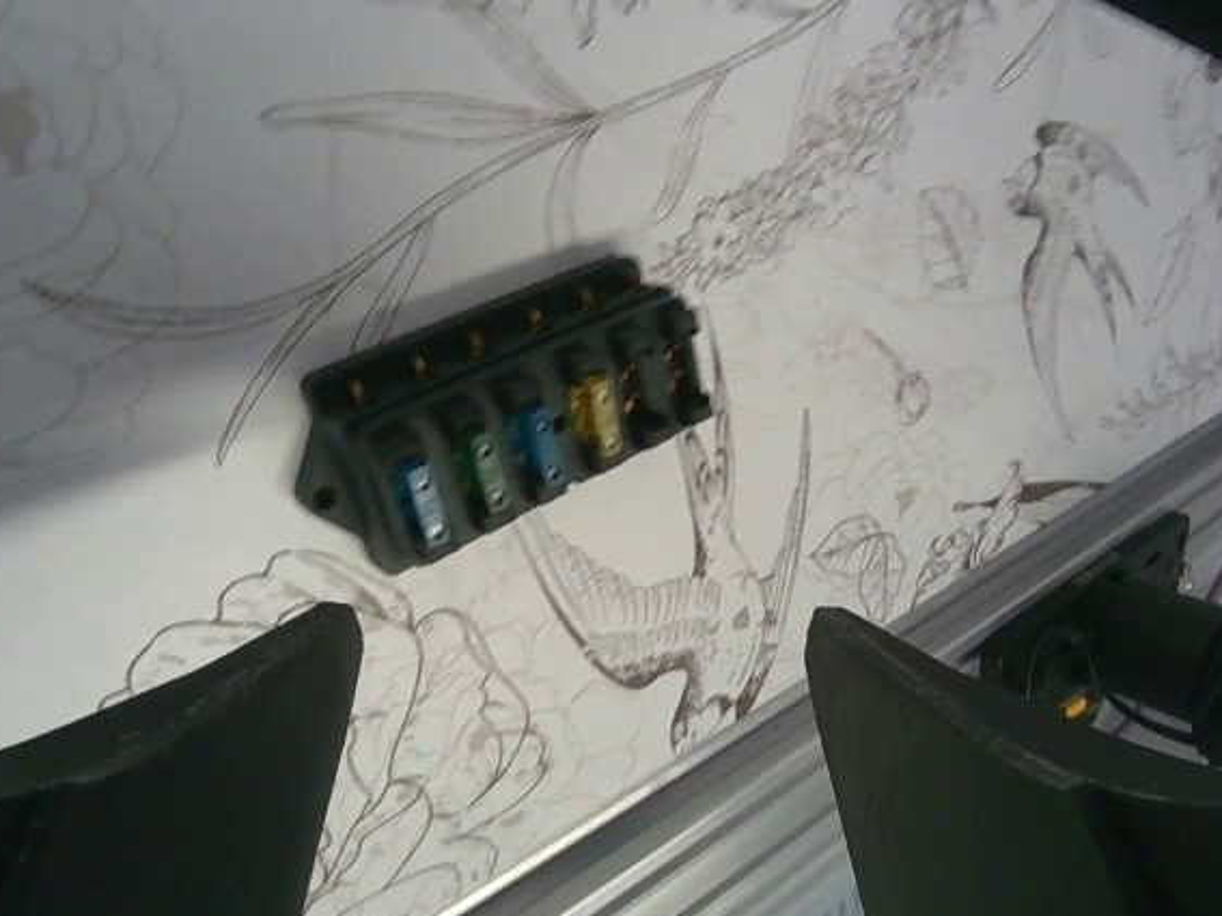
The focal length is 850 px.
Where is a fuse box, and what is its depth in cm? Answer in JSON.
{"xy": [509, 410], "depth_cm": 18.8}
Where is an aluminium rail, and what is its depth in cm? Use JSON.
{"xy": [761, 863], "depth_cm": 35.2}
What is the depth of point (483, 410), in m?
0.18
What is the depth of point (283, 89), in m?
0.17
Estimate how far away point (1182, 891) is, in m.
0.06
